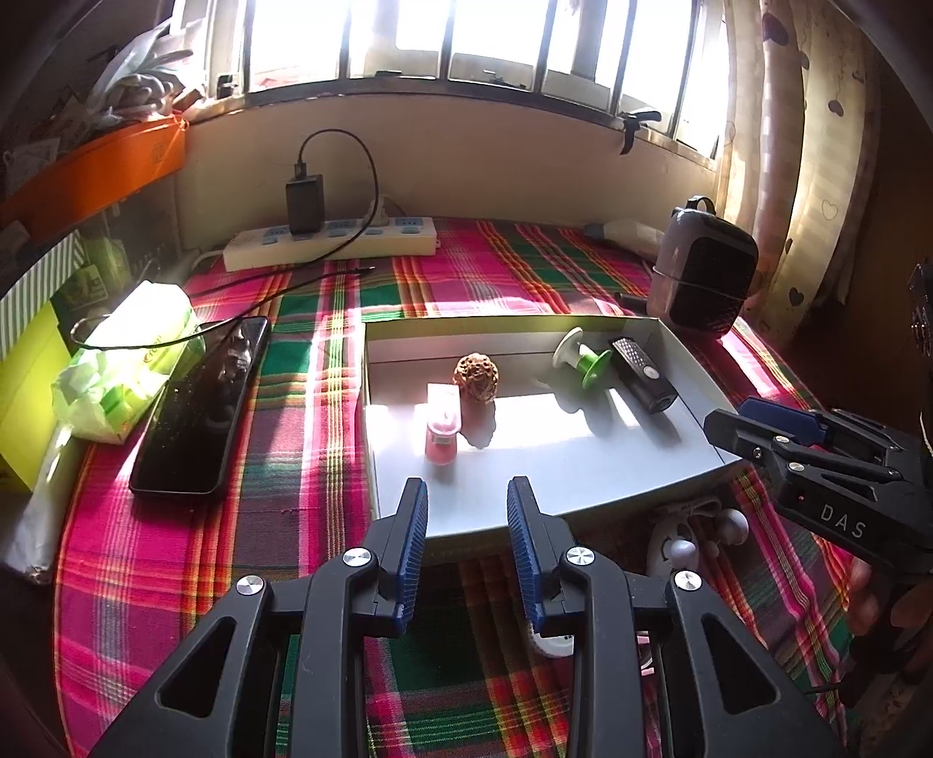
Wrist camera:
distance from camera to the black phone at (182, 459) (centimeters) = 16.0
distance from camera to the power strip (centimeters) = 36.7
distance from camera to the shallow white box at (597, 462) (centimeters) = 20.5
